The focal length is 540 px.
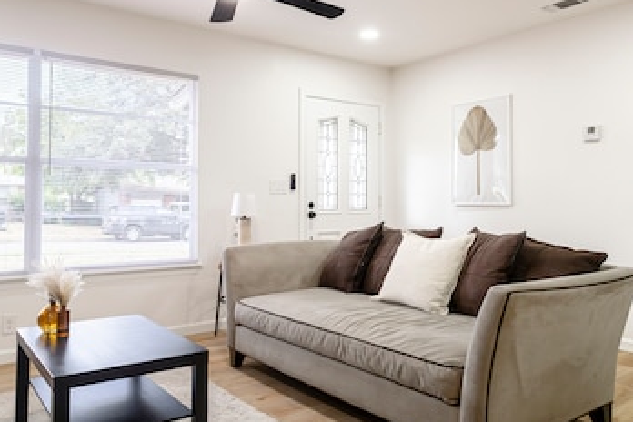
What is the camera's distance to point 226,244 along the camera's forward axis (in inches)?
186

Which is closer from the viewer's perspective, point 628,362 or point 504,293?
point 504,293

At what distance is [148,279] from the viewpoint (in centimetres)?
435

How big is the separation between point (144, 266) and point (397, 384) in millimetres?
2628

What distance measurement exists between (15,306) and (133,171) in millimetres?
1239

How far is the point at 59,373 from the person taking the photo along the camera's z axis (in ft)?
6.62

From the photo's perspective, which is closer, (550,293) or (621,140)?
(550,293)

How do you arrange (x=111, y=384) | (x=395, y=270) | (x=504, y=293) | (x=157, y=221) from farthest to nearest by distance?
(x=157, y=221), (x=395, y=270), (x=111, y=384), (x=504, y=293)

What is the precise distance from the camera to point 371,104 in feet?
18.6

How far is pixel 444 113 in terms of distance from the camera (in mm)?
5213

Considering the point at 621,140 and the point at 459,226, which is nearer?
the point at 621,140

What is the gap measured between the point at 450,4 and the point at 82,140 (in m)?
2.93

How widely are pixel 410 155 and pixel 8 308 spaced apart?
378 cm

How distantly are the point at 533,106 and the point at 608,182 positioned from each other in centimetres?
91

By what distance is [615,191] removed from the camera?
381cm

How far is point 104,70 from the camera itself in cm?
420

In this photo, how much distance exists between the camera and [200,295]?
4608 millimetres

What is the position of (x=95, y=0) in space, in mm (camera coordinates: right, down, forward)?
(-1624, -1564, 4047)

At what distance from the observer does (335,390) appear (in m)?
2.73

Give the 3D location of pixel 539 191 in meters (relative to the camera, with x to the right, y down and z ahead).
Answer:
(1.87, -0.16, 4.34)

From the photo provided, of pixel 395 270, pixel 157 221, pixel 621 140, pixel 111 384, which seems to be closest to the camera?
pixel 111 384

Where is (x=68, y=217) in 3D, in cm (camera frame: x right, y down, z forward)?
(-179, 4, 406)

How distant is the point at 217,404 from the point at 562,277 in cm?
188
